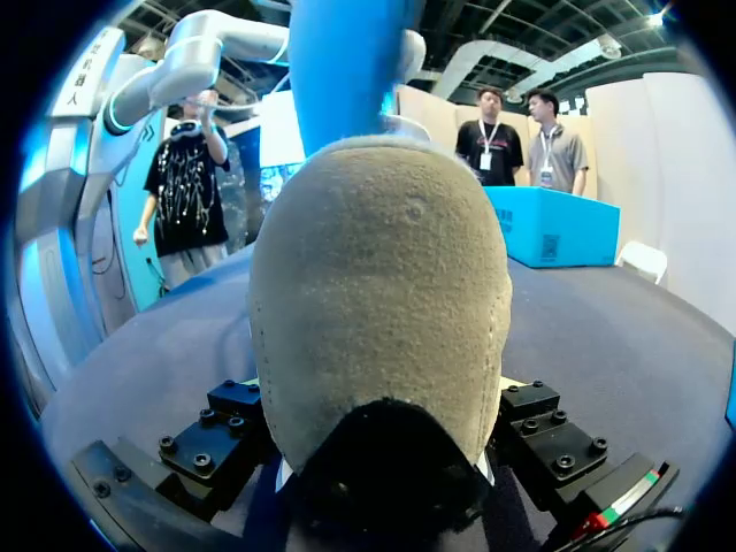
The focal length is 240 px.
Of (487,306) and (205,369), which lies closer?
(487,306)

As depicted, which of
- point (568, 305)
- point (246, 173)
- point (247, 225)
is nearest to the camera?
point (568, 305)

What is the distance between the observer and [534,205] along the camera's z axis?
1.124ft

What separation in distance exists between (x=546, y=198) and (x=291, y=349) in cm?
43.1

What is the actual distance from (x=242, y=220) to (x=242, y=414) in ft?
8.25

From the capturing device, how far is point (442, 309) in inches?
2.22

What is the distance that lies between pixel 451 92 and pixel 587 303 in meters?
6.18

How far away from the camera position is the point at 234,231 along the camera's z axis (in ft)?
6.87

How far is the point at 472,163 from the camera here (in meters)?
1.61

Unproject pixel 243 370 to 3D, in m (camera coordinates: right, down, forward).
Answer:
(-0.106, 0.066, 0.151)

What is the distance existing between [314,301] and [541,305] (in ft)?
0.89

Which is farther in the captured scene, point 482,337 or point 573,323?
point 573,323

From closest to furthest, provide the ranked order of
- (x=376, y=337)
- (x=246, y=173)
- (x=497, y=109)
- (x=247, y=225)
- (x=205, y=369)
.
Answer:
(x=376, y=337) < (x=205, y=369) < (x=497, y=109) < (x=246, y=173) < (x=247, y=225)

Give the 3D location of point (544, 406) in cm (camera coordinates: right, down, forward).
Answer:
(5.8, 4.5, 6.6)

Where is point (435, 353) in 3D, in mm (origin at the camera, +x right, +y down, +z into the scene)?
(12, 17, 55)

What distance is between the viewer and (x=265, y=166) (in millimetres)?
1578

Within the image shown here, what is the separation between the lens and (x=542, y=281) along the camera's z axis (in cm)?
30.8

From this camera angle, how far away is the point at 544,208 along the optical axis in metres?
0.33

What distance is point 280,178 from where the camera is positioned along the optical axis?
1931 mm

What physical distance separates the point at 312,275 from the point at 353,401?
3.2cm

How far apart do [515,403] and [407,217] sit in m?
0.07

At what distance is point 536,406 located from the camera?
0.215ft

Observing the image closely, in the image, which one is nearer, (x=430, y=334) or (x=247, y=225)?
(x=430, y=334)
